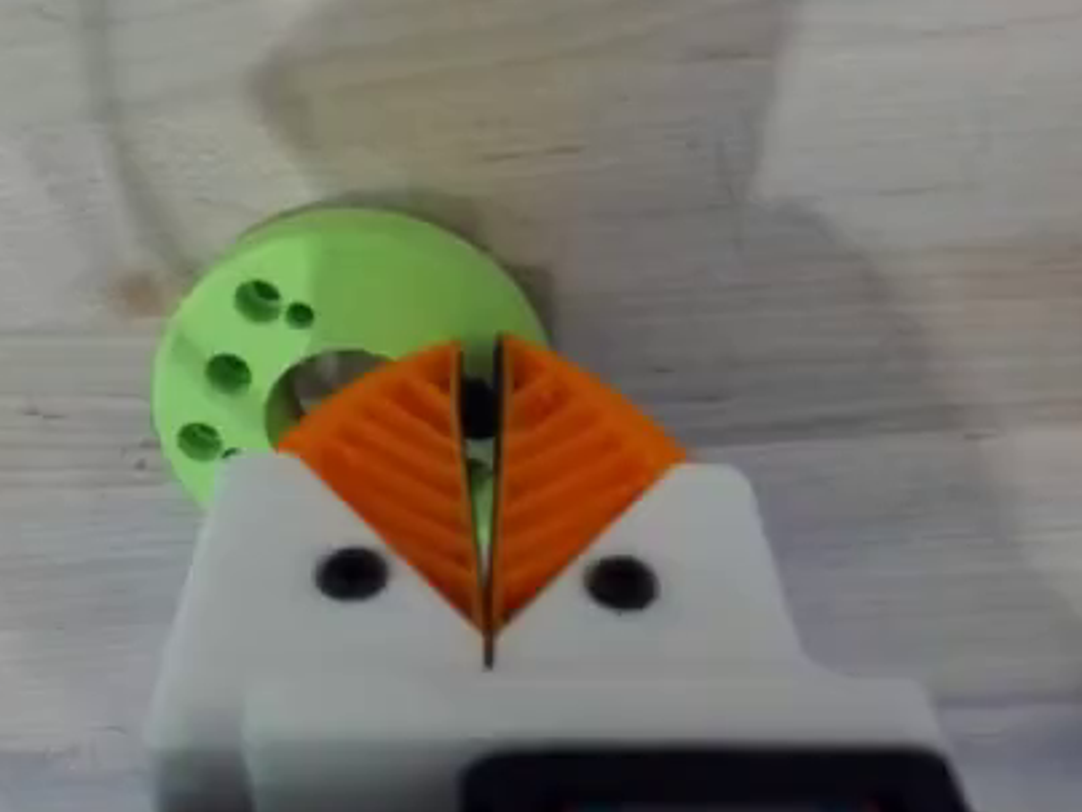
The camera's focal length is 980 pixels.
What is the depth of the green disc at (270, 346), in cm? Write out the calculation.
Real span ≈ 7.5 cm
Endpoints: (154, 402), (473, 250)
Span in the image = √((473 − 154)² + (402 − 250)²) = 353 px
Depth = focal length × real span ÷ span in the image = 980 × 7.5 ÷ 353 = 20.8 cm
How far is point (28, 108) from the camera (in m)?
0.208
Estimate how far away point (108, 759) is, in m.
0.290
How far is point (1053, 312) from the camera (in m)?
0.216
